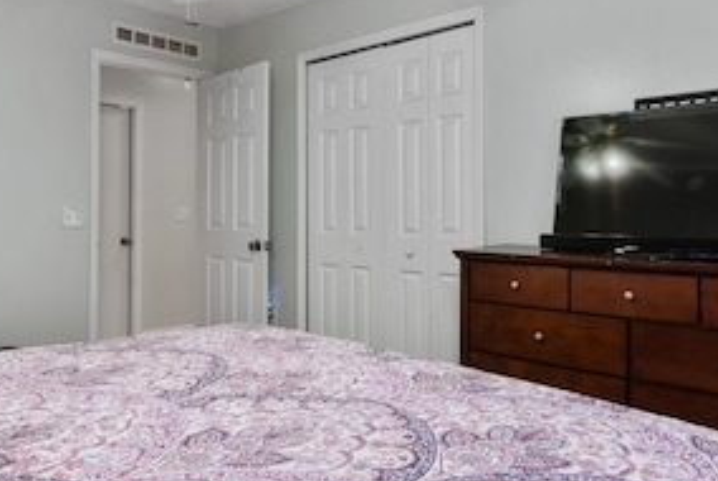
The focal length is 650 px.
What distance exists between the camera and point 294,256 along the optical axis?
14.0ft

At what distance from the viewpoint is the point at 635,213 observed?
2643 mm

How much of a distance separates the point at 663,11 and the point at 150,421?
259 centimetres

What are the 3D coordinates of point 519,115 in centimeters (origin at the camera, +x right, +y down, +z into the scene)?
(78, -63, 320)

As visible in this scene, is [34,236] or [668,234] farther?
[34,236]

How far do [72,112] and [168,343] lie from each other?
7.95 ft

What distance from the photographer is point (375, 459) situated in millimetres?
1159

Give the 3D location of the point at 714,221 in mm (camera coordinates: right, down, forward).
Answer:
(1288, -78, 2436)

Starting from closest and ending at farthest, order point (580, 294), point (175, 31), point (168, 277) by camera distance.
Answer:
point (580, 294), point (175, 31), point (168, 277)

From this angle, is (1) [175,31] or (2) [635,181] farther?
(1) [175,31]

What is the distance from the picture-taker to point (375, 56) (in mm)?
3794

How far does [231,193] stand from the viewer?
4504 mm

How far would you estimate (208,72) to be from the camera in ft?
15.5

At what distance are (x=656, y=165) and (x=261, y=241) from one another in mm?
2481

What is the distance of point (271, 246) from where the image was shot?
14.4 ft

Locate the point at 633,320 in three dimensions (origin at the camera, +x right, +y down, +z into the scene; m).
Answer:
(0.97, 0.28, 2.39)

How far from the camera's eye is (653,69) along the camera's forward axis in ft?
9.12

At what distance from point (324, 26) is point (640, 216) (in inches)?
91.8

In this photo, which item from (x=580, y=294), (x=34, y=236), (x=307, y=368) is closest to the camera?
(x=307, y=368)

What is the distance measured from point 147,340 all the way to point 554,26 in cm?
230

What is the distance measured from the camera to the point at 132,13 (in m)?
4.18

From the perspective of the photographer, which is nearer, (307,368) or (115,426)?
(115,426)

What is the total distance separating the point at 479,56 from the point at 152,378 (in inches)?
94.3
